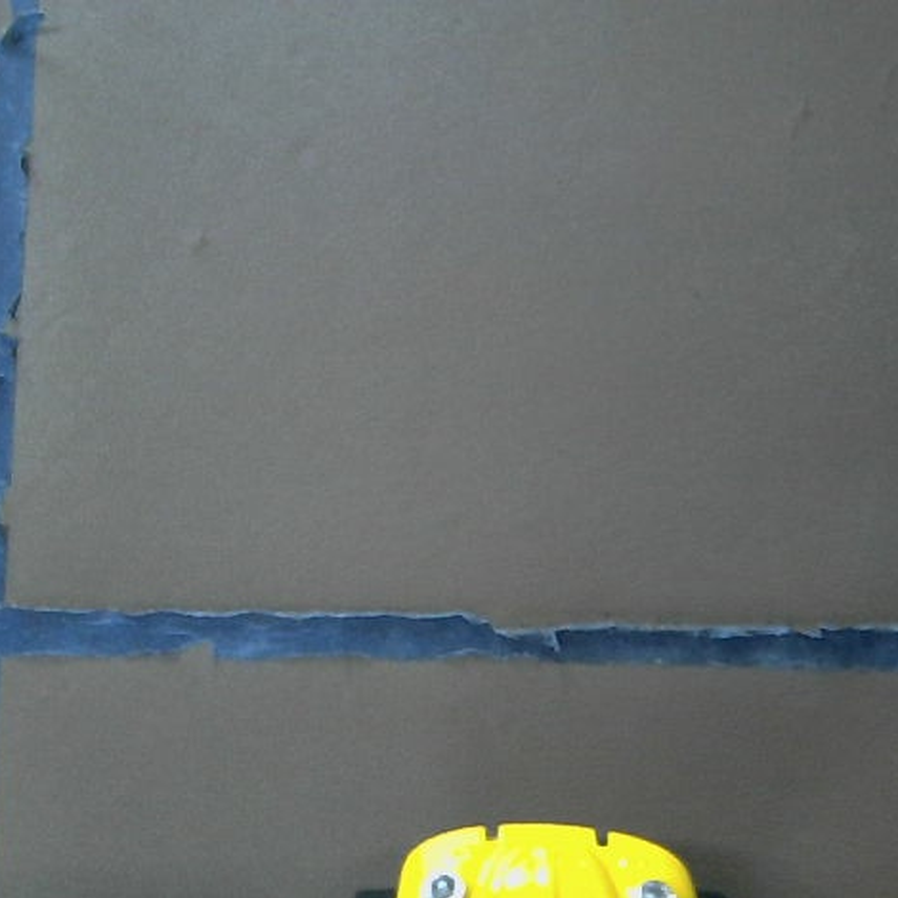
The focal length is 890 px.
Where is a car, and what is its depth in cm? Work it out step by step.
Position in the image: (509, 870)
Edge pixels: (402, 870), (686, 870)
Size in the image = 686 − 402 = 284 px
True size ≈ 4.5 cm
Depth = focal length × true size / size in the image = 890 × 4.5 / 284 = 14.1 cm
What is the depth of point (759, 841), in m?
0.167
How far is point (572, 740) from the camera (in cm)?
17.0
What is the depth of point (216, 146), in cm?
18.6
